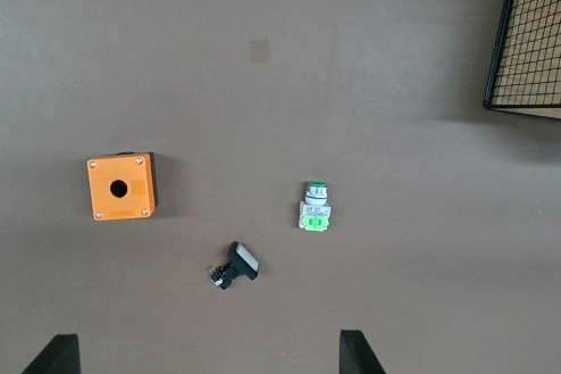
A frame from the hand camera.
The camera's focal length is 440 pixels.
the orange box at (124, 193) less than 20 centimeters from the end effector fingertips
no

